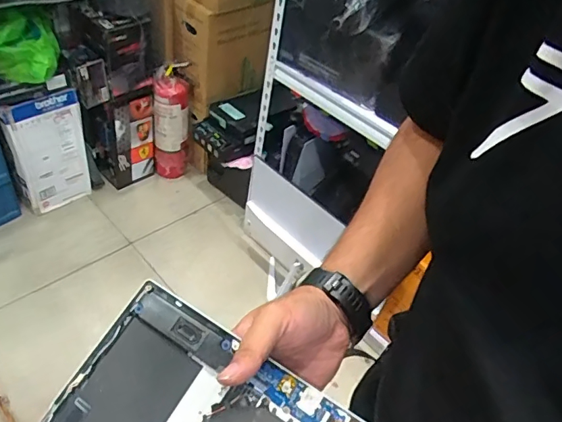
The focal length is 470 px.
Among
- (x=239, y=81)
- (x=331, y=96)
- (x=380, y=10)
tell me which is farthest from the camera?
(x=239, y=81)

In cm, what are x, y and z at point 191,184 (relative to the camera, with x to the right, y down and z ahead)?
(-39.5, -11.0, 202.3)

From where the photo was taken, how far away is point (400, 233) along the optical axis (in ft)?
1.359

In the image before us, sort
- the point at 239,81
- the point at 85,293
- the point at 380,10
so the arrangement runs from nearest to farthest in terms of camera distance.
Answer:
the point at 380,10, the point at 85,293, the point at 239,81

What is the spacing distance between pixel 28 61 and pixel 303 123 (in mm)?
879

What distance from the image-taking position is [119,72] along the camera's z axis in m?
1.604

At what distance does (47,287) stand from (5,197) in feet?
1.301

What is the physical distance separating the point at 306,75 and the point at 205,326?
1.032 metres

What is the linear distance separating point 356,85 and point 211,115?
704 millimetres

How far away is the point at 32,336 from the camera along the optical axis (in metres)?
1.312

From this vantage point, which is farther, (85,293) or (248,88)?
(248,88)

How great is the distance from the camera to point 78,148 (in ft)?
5.636

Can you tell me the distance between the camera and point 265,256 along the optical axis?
1.780 metres

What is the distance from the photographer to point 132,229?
1748 millimetres

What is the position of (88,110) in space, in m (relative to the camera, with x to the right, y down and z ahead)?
(-0.690, -0.357, 1.638)

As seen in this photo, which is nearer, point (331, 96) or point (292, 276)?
point (331, 96)

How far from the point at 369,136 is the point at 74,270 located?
1074 millimetres

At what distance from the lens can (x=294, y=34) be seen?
1215 mm

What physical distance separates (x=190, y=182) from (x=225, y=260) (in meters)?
0.430

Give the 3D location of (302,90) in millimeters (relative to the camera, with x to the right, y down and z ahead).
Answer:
(52, -330, 1338)

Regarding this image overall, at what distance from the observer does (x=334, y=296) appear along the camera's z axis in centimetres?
38.7

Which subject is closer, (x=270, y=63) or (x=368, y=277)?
(x=368, y=277)

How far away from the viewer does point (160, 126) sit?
1.826m
